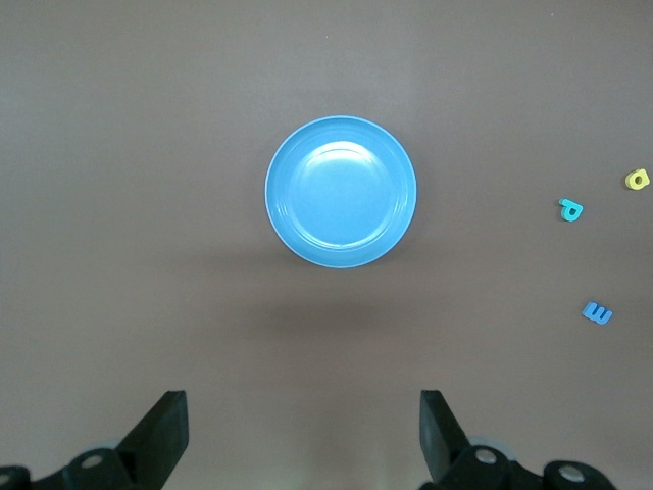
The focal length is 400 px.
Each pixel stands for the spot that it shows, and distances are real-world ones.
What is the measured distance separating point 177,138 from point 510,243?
18.82 inches

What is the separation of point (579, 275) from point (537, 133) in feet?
0.698

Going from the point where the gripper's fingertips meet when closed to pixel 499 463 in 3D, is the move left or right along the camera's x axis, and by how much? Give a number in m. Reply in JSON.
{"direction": "right", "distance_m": 0.054}

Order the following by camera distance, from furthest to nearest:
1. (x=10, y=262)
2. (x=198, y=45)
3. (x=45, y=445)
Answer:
(x=45, y=445)
(x=10, y=262)
(x=198, y=45)

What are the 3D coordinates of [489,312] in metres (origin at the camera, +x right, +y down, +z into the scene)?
(0.232, 0.092, 0.574)

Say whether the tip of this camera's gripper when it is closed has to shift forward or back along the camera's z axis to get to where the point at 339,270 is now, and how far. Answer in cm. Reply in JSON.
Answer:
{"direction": "forward", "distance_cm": 39.5}

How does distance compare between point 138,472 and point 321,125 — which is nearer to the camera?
point 138,472

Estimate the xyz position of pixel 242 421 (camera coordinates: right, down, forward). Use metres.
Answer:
(-0.134, 0.264, 0.605)

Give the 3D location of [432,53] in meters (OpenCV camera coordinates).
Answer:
(0.131, -0.250, 0.502)

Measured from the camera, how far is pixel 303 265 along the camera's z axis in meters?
0.557

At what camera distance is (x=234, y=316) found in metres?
0.571

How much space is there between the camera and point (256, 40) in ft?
1.629

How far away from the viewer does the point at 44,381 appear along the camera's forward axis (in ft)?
1.924

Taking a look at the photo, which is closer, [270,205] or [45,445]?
[270,205]

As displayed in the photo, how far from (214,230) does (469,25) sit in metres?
0.426

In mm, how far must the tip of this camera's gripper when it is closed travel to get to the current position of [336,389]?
457

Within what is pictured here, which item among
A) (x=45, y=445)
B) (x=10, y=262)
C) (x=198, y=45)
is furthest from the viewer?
(x=45, y=445)

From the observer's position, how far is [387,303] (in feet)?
1.870

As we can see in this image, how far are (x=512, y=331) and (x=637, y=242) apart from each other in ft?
0.699

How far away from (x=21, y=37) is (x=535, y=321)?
785 mm

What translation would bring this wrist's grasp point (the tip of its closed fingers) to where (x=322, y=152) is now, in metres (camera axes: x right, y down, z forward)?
(0.001, -0.189, 0.356)

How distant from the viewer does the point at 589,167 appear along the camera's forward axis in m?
0.535

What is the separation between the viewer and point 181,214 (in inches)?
21.27

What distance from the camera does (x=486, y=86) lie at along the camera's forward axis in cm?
51.1

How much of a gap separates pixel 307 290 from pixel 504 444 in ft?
1.305

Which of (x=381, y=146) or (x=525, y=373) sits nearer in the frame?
(x=381, y=146)

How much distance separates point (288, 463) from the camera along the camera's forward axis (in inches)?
24.42
